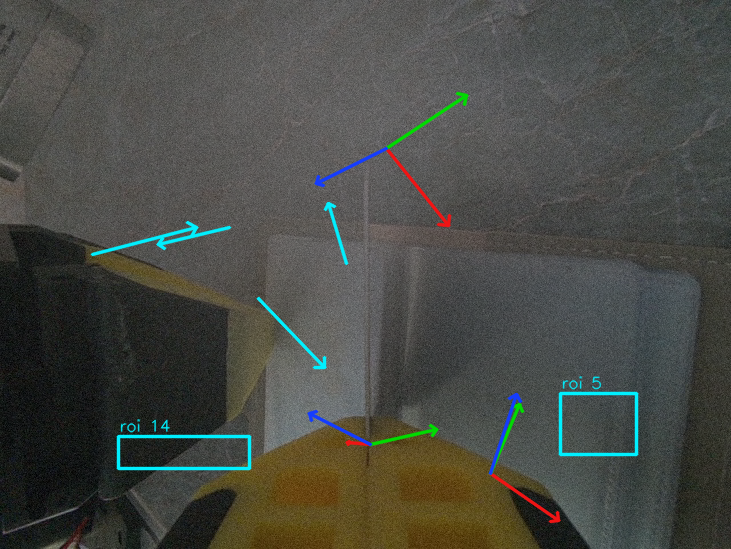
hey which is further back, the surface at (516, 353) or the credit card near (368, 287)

The credit card near (368, 287)

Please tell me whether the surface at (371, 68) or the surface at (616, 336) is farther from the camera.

The surface at (371, 68)

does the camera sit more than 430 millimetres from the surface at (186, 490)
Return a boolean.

False

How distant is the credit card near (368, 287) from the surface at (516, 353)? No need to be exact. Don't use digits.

Forty-seven millimetres

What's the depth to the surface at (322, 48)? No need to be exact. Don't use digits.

One hundred sixty millimetres

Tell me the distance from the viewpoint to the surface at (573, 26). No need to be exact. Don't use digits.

One hundred four millimetres

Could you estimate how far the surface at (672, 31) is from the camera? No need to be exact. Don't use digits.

Ninety-one millimetres

